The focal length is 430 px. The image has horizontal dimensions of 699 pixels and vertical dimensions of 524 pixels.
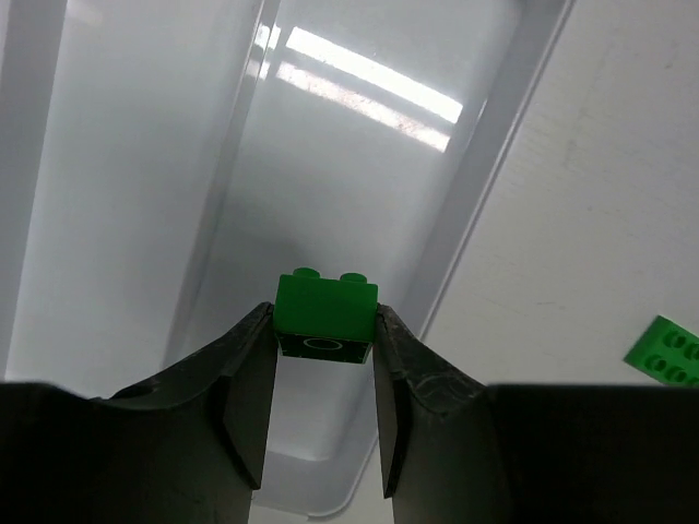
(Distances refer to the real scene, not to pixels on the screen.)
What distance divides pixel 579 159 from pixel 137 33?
0.22 m

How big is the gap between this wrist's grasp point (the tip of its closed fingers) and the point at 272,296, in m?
0.08

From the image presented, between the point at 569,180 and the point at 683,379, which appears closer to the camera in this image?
the point at 569,180

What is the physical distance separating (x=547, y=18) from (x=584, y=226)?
0.11m

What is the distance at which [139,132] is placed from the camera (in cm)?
19.8

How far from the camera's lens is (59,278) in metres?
0.21

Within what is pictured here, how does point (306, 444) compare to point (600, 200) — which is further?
point (306, 444)

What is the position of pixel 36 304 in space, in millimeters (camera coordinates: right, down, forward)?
(-154, 19, 214)

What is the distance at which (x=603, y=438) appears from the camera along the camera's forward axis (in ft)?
0.10

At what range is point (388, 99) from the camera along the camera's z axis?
0.671 ft

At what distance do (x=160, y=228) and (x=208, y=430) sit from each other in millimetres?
162

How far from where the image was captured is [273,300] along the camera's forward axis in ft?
0.74

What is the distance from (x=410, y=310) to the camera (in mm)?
239

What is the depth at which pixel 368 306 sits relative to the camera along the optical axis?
0.444 ft

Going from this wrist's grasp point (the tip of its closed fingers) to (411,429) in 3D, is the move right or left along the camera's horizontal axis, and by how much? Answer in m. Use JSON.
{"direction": "right", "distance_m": 0.016}

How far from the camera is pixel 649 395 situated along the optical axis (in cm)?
3.3

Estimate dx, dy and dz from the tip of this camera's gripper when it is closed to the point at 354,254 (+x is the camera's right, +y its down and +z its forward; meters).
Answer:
(0.012, -0.023, 0.074)

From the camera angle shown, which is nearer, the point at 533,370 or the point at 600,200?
the point at 600,200

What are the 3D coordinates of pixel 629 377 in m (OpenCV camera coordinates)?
(0.180, 0.069, 0.265)

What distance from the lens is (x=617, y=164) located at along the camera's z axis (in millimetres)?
228

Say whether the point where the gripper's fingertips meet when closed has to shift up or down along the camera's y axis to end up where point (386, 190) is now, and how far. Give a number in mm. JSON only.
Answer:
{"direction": "up", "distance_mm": 55}

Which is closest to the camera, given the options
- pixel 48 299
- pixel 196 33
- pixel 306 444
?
pixel 196 33

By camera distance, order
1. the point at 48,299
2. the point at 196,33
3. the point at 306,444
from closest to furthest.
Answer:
the point at 196,33, the point at 48,299, the point at 306,444

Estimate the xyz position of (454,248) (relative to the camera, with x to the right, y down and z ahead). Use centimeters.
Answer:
(6.1, -1.0, 23.2)

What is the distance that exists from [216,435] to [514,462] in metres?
0.06

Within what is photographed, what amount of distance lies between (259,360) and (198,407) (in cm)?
4.4

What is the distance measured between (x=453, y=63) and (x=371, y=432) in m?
0.21
